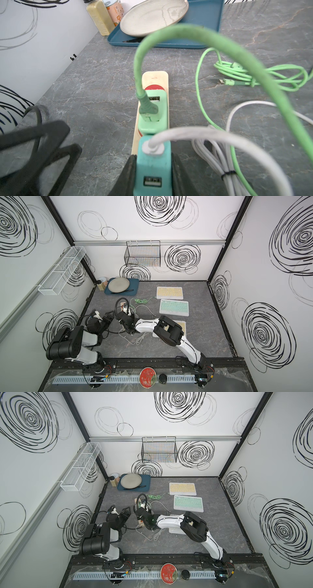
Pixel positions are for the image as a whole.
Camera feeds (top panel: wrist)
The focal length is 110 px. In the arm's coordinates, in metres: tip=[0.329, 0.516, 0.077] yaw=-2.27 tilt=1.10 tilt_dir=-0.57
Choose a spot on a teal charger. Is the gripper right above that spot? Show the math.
Teal charger: at (152, 169)
Going straight down, the gripper lands at: (154, 160)
Gap right in the picture ≈ 0.004 m
Gap up in the picture ≈ -0.007 m
Picture right, in the arm's axes = (cos(yaw), sin(yaw)) = (cos(-2.27), sin(-2.27)) = (-0.644, -0.765)
Picture up, in the arm's axes = (-sin(yaw), cos(yaw)) = (0.765, -0.644)
Move = gap right × picture right + gap up × picture up = 0.004 × (-0.644, -0.765) + (-0.007) × (0.765, -0.644) = (-0.008, 0.001) m
Goal = tip + move = (0.329, 0.516) + (-0.008, 0.001) = (0.321, 0.517) m
Length of the move = √((-0.008)² + 0.001²) = 0.008 m
Lined up (within 0.02 m)? 0.008 < 0.02, so yes
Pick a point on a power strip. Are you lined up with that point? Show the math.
Power strip: at (155, 76)
Going straight down, the gripper lands at: (154, 160)
Gap right in the picture ≈ -0.004 m
Gap up in the picture ≈ 0.122 m
Picture right, in the arm's axes = (cos(yaw), sin(yaw)) = (cos(-2.27), sin(-2.27)) = (-0.644, -0.765)
Picture up, in the arm's axes = (-sin(yaw), cos(yaw)) = (0.765, -0.644)
Move = gap right × picture right + gap up × picture up = -0.004 × (-0.644, -0.765) + 0.122 × (0.765, -0.644) = (0.096, -0.076) m
Goal = tip + move = (0.329, 0.516) + (0.096, -0.076) = (0.425, 0.440) m
Length of the move = √(0.096² + (-0.076)²) = 0.122 m
Lined up (within 0.02 m)? 0.122 ≥ 0.02, so no
